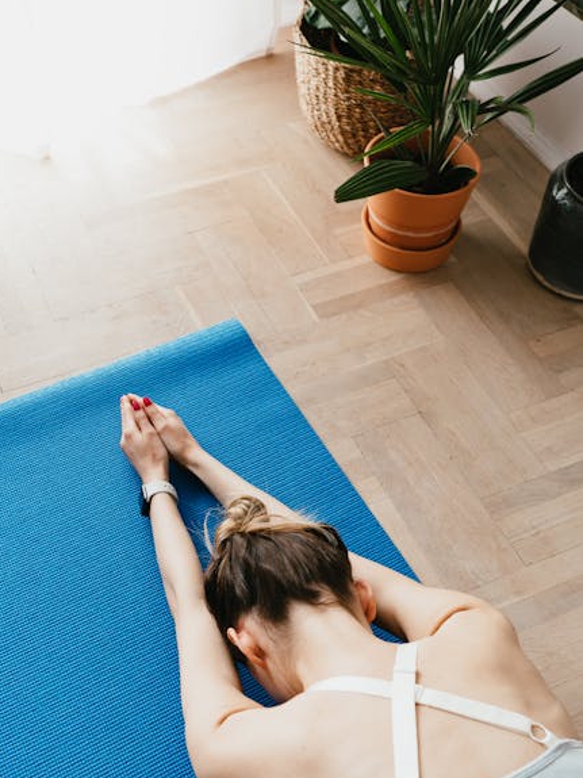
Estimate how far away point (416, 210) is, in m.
2.285
